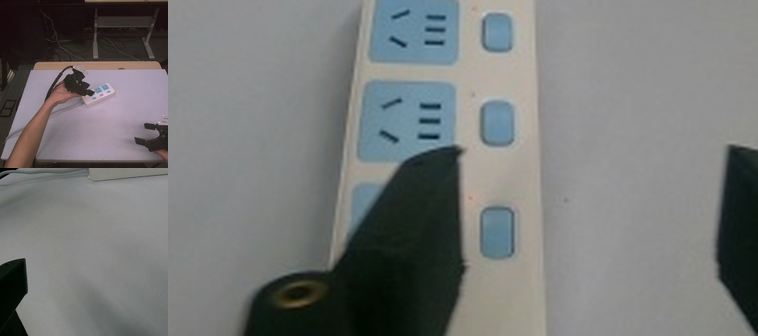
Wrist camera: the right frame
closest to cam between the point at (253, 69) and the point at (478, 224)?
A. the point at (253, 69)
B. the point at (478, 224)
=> B. the point at (478, 224)
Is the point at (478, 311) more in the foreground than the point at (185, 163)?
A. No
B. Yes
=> B. Yes
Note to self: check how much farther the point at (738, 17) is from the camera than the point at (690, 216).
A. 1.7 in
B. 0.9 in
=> A. 1.7 in
